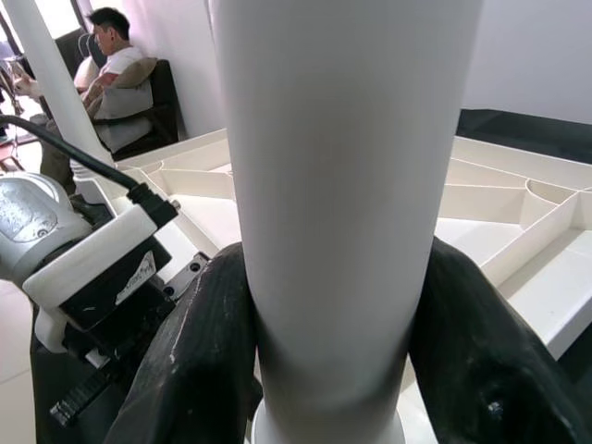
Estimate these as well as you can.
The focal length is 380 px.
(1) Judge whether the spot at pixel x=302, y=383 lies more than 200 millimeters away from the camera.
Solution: no
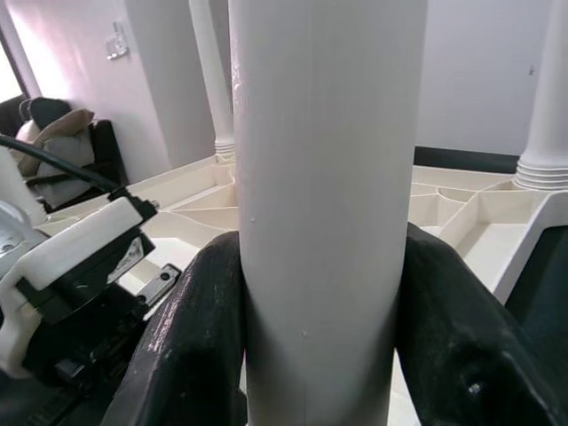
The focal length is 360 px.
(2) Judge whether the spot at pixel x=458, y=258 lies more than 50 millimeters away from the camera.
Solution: yes
